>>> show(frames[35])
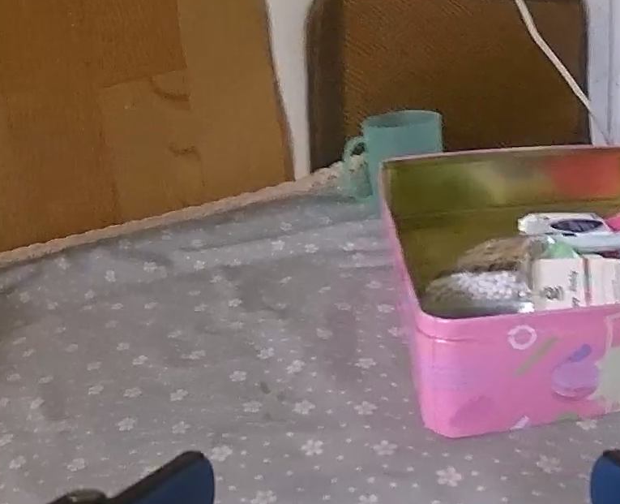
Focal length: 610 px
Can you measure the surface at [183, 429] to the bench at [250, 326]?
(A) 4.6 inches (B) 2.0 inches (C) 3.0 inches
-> (A) 4.6 inches
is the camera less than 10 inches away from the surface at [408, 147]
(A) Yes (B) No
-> (B) No
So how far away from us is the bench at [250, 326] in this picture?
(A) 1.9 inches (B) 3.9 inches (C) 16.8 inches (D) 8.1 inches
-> (C) 16.8 inches
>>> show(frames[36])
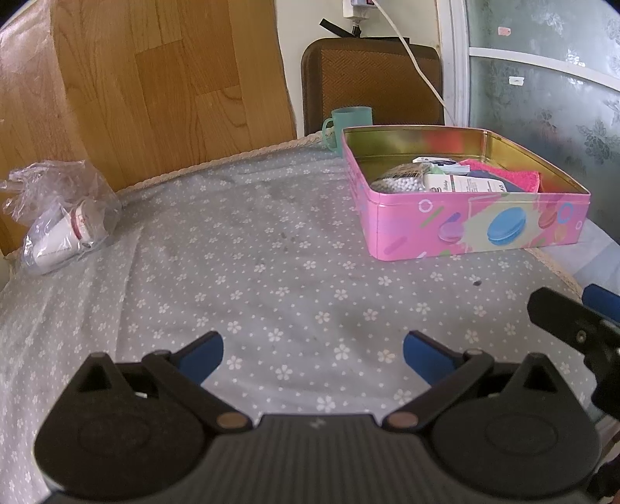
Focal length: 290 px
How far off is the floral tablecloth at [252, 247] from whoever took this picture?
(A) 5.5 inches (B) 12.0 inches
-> (B) 12.0 inches
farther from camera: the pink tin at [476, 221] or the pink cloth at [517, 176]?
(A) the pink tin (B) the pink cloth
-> (B) the pink cloth
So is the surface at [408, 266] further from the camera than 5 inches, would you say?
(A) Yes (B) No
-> (A) Yes
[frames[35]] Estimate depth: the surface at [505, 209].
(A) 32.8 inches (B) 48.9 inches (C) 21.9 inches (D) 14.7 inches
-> (C) 21.9 inches
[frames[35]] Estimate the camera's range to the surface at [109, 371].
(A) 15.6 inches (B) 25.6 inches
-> (A) 15.6 inches
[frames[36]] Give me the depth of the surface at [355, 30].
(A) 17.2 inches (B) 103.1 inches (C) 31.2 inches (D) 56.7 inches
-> (A) 17.2 inches
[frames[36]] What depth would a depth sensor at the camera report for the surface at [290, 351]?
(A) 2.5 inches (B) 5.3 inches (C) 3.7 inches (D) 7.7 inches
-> (D) 7.7 inches
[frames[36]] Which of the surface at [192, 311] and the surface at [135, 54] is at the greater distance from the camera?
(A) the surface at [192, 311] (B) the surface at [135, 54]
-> (B) the surface at [135, 54]
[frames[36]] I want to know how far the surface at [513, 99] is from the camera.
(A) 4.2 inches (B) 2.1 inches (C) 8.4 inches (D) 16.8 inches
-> (D) 16.8 inches
